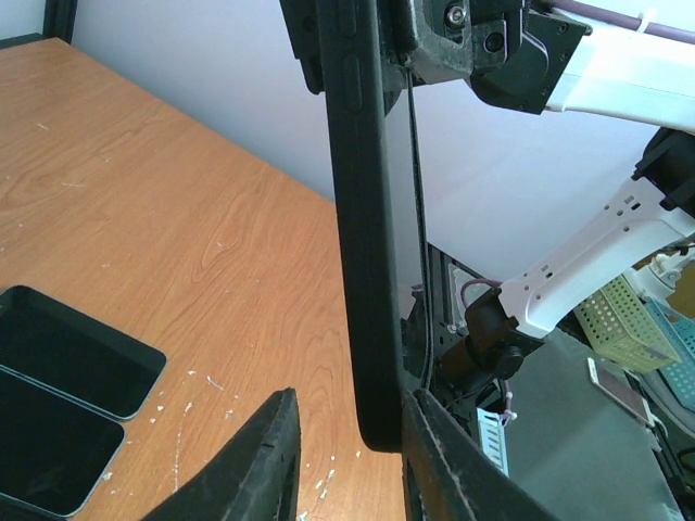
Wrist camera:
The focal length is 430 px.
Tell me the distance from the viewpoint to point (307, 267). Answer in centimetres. ~60.3cm
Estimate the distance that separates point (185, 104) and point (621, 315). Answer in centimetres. ~98.2cm
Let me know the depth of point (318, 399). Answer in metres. ~0.462m
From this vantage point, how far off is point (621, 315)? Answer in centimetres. ~91.9cm
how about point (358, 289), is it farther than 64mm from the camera yes
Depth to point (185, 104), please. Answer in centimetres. ~73.3cm
